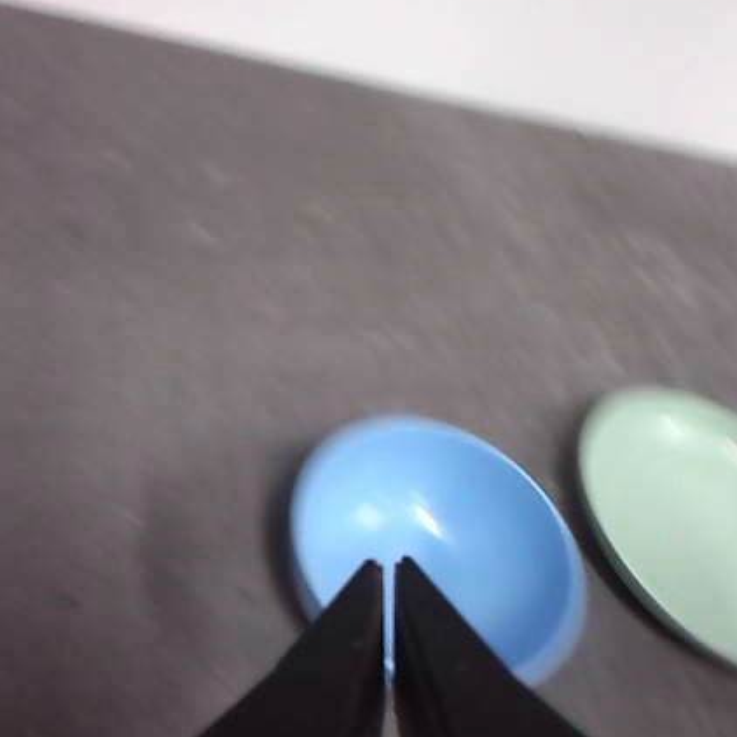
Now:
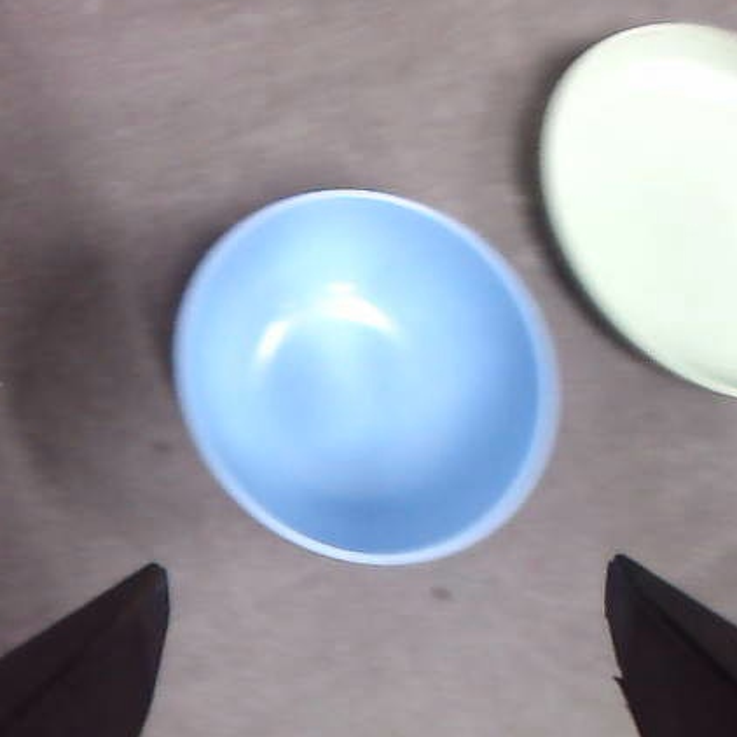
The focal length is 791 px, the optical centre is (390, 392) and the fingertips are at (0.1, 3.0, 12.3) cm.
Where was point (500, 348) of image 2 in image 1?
[539, 561]
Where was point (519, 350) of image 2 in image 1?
[556, 563]
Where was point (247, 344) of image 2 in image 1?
[344, 524]
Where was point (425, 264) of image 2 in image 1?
[487, 495]
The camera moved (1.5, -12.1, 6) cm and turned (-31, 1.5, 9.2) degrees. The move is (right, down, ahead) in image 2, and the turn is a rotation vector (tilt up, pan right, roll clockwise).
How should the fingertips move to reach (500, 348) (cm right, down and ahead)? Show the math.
In image 1: (539, 561)
Lens distortion: small
Without the rotation = (539, 561) rotated by (31, -1.5, -9.2) degrees = (513, 96)
Disparity in y = 96 - 348 = -252 px
Pixels from centre = 96 - 392 = -296 px
Depth = (focal length * move down - pixels from centre * move ahead) / disparity = (791 * (-12.1) - (-296) * 6) / (-252) = (-9571.1 - (-1776)) / (-252) = -7795.1 / (-252) = 30.9 cm
Right of the camera = (x - centre x) * depth / focal length = (500 - 390) * 30.9 / 791 = 4.3 cm
Down from the camera = (y - centre y) * depth / focal length = (348 - 392) * 30.9 / 791 = -1.7 cm
From the fingertips = (right, down, depth) - fingertips = (4.3, -1.7, 30.9) - (0.1, 3.0, 12.3) = (4.2, -4.7, 18.6) cm
Between the fingers? no
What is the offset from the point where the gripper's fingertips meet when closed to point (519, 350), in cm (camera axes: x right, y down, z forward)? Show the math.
In image 1: (556, 563)
Lens distortion: small
Without the rotation = (556, 563) rotated by (31, -1.5, -9.2) degrees = (531, 96)
Disparity in y = 96 - 350 = -254 px
Pixels from centre = 96 - 392 = -296 px
Depth = (focal length * move down - pixels from centre * move ahead) / disparity = (791 * (-12.1) - (-296) * 6) / (-254) = (-9571.1 - (-1776)) / (-254) = -7795.1 / (-254) = 30.7 cm
Right of the camera = (x - centre x) * depth / focal length = (519 - 390) * 30.7 / 791 = 5.0 cm
Down from the camera = (y - centre y) * depth / focal length = (350 - 392) * 30.7 / 791 = -1.6 cm
From the fingertips = (right, down, depth) - fingertips = (5.0, -1.6, 30.7) - (0.1, 3.0, 12.3) = (4.9, -4.6, 18.4) cm
Between the fingers? no
